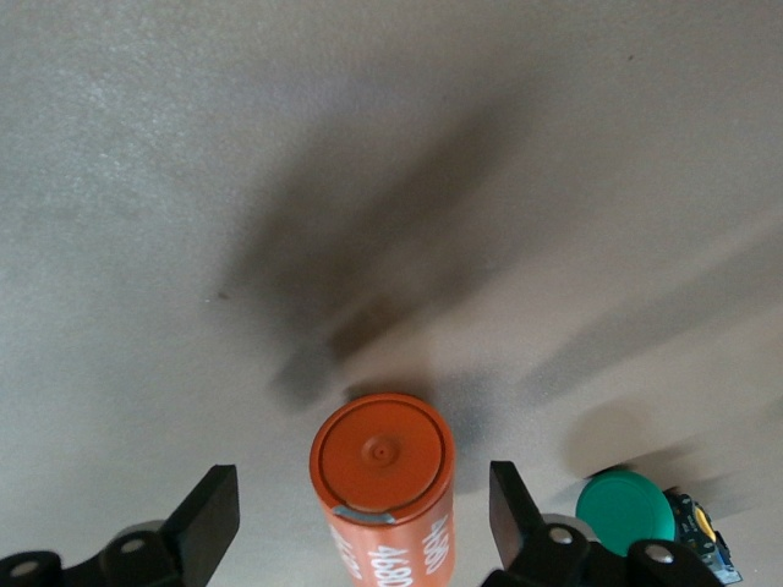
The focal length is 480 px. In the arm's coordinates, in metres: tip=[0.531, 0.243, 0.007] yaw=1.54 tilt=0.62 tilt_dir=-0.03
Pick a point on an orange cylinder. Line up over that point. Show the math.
Orange cylinder: at (382, 471)
Spot straight below the gripper: (365, 478)
Offset right in the picture: about 0.006 m
Offset up in the picture: about 0.021 m
Picture right, in the arm's axes = (cos(yaw), sin(yaw)) = (cos(1.54), sin(1.54)) = (0.031, 1.000)
Picture up, in the arm's axes = (-sin(yaw), cos(yaw)) = (-1.000, 0.031)
Move = offset right * picture right + offset up * picture up = 0.006 * (0.031, 1.000) + 0.021 * (-1.000, 0.031) = (-0.021, 0.007) m
New position = tip + move = (0.531, 0.243) + (-0.021, 0.007) = (0.510, 0.250) m
Length of the move = sqrt((-0.021)^2 + 0.007^2) = 0.022 m
Lined up to begin with (within 0.02 m)? 0.022 >= 0.02, so no
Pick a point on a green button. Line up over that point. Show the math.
Green button: at (625, 521)
Spot straight below the gripper: (365, 478)
Offset right in the picture: about 0.099 m
Offset up in the picture: about -0.033 m
Picture right, in the arm's axes = (cos(yaw), sin(yaw)) = (cos(1.54), sin(1.54)) = (0.031, 1.000)
Picture up, in the arm's axes = (-sin(yaw), cos(yaw)) = (-1.000, 0.031)
Move = offset right * picture right + offset up * picture up = 0.099 * (0.031, 1.000) + (-0.033) * (-1.000, 0.031) = (0.036, 0.098) m
New position = tip + move = (0.531, 0.243) + (0.036, 0.098) = (0.567, 0.341) m
Length of the move = sqrt(0.036^2 + 0.098^2) = 0.104 m
Lined up to begin with (within 0.02 m)? 0.104 >= 0.02, so no
